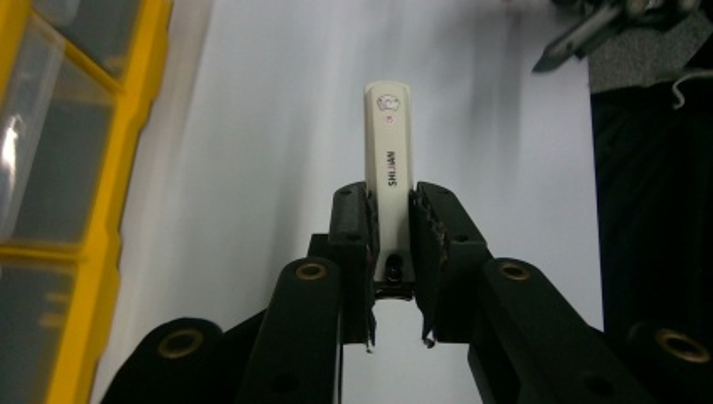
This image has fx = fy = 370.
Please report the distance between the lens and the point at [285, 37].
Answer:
12.1 in
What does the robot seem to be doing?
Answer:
Gripping a small item over a white surface
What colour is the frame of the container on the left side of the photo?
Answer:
Yellow
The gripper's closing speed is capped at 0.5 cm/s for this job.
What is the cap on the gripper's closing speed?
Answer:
The gripper's closing speed is capped at 0.5 cm/s.
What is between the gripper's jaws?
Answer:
A slim off-white object with dark lettering
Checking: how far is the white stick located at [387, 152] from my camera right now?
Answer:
3.7 in
